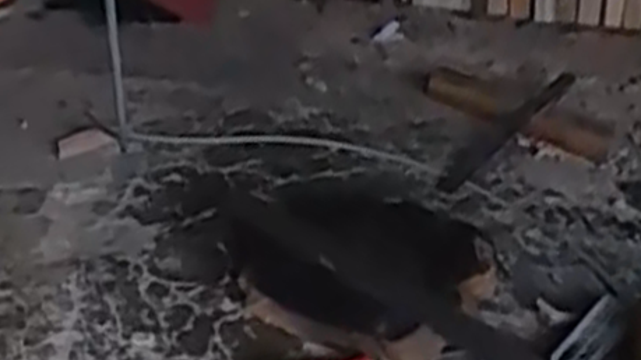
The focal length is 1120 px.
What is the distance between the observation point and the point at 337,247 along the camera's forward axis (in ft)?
3.377

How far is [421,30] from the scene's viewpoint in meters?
1.636

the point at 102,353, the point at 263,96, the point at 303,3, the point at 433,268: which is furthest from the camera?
the point at 303,3

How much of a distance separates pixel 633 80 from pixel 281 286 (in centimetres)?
77.9

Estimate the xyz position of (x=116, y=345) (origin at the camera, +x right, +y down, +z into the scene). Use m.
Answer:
(-0.166, 0.134, 0.893)

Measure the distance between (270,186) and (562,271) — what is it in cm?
30.2

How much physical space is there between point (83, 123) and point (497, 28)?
0.710 meters

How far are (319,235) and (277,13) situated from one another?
2.107 feet

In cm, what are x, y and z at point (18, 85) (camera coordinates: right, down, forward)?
(-34.4, -10.8, 126.2)

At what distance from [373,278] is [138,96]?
0.468 meters

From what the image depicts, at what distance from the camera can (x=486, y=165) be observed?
50.15 inches

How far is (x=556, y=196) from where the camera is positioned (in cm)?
123.3

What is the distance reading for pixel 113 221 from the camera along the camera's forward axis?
106.0cm

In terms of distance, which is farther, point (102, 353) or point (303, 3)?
point (303, 3)

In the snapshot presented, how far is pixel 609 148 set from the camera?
1.345 metres

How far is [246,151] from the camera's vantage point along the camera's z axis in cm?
120.3

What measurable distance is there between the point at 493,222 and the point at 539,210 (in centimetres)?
6.9

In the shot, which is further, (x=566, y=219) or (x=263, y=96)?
(x=263, y=96)

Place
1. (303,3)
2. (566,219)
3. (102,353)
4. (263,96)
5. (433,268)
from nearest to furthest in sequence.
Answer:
(102,353), (433,268), (566,219), (263,96), (303,3)

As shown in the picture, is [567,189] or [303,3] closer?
[567,189]

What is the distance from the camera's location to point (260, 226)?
106.1cm

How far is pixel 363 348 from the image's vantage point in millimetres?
891

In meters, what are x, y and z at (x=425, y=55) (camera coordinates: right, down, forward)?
(0.139, -0.166, 1.516)
